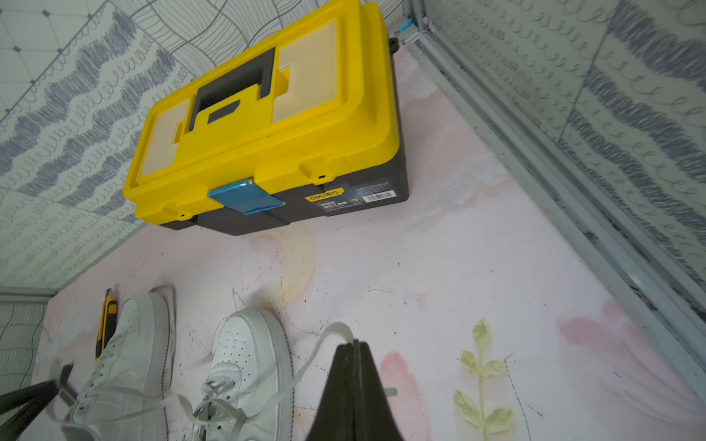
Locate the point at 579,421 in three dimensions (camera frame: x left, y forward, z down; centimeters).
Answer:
(-19.9, 21.3, 16.7)

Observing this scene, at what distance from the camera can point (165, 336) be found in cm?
44.7

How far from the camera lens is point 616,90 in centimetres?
21.9

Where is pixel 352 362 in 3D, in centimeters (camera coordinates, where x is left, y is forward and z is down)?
(-0.1, 8.1, 4.5)

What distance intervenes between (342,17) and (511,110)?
283 mm

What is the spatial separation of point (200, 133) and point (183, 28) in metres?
0.224

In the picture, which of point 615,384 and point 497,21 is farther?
point 497,21

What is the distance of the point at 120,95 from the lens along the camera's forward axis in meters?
0.415

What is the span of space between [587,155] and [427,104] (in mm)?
204

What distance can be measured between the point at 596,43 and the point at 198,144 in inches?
15.49

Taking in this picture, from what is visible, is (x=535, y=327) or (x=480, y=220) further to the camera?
(x=480, y=220)

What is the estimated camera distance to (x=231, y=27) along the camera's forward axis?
15.68 inches

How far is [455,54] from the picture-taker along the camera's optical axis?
0.442 m

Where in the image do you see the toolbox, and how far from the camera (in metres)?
(267,125), 0.231 metres

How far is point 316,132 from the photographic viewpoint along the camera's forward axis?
20.5cm

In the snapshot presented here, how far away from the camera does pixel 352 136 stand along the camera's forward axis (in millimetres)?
208

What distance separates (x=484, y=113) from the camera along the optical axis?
14.07 inches

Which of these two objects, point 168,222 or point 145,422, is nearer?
point 168,222

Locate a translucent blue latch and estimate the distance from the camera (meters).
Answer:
(245, 196), 0.273 meters
